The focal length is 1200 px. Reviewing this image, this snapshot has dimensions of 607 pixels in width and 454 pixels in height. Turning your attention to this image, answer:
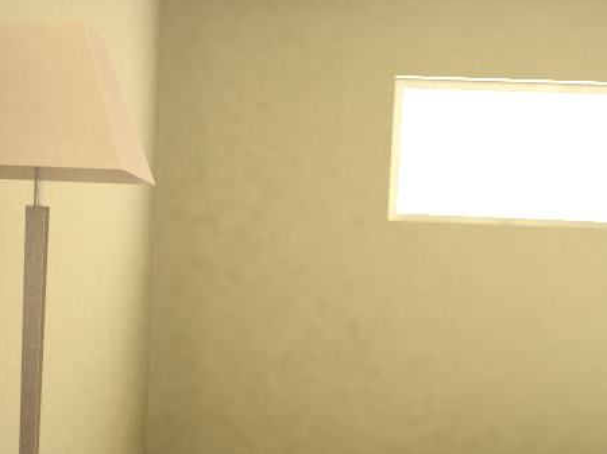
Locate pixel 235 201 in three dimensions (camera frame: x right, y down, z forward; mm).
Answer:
(-405, -150, 7128)

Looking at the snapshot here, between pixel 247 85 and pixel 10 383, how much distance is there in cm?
361

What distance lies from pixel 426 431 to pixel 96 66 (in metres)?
4.76

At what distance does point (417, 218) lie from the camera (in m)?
7.20

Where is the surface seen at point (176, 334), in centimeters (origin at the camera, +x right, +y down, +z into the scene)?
(-76, 64, 711)

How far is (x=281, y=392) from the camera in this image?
708 centimetres

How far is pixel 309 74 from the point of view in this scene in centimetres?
714

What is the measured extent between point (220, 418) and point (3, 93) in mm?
4612

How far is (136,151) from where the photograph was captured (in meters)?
2.97

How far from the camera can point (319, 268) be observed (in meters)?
7.10

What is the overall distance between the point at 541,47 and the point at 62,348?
3705mm

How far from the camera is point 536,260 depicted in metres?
7.09

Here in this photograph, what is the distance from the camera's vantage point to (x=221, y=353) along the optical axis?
7.10m

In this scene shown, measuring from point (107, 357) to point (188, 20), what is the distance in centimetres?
240

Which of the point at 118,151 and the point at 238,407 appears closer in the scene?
the point at 118,151

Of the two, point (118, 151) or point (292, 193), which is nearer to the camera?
point (118, 151)

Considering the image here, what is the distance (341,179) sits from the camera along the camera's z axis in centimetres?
712

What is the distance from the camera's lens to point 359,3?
7154 mm

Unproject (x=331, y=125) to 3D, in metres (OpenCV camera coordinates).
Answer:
(0.16, -0.59, 7.13)

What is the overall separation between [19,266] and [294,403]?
339 centimetres
